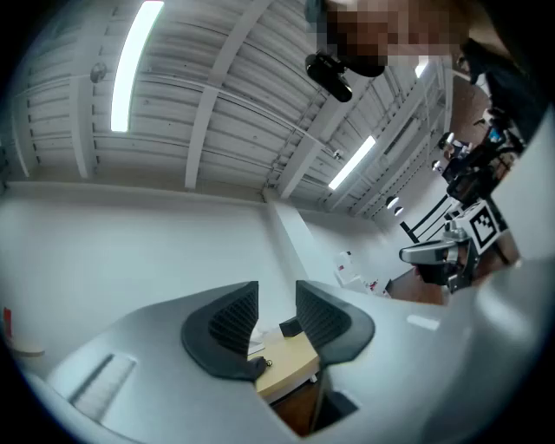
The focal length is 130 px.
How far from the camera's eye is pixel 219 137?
153.7cm

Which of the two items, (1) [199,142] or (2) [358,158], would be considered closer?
(1) [199,142]

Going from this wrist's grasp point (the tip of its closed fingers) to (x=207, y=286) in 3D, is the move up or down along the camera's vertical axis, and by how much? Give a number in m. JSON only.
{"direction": "down", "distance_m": 0.605}

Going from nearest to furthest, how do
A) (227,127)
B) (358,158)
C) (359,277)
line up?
(227,127) < (359,277) < (358,158)

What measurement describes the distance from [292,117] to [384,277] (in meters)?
4.593

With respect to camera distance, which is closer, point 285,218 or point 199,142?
point 199,142

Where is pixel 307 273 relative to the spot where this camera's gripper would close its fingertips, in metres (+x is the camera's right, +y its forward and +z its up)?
(0.362, 1.439, -0.599)

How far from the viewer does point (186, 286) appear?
1.037 m

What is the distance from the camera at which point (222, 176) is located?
2.018 m

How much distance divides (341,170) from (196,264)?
259.1 centimetres

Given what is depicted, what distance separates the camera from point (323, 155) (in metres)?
2.409

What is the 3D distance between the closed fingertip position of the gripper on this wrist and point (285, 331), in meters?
0.893

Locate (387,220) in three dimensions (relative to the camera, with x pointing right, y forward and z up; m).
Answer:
(5.014, 4.984, 0.036)

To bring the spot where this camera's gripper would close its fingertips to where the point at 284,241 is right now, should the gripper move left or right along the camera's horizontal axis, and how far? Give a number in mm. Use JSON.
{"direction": "right", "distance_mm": 85}

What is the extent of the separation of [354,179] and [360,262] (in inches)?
88.71

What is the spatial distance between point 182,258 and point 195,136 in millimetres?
1359

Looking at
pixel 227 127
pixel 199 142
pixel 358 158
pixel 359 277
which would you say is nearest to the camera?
pixel 199 142

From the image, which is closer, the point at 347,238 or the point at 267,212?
the point at 267,212

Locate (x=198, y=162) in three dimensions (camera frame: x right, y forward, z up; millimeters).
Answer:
(-1005, 1425, 746)

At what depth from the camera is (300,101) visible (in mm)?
1482

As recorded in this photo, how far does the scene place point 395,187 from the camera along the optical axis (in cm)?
426.0

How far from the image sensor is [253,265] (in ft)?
5.146

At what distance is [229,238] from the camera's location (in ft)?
5.373

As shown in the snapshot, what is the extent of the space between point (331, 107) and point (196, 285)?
9.329 feet

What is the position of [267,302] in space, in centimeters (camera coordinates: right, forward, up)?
(-11.5, 133.0, -90.8)

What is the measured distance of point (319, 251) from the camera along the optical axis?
6.412 ft

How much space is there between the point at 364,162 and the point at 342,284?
2.975 metres
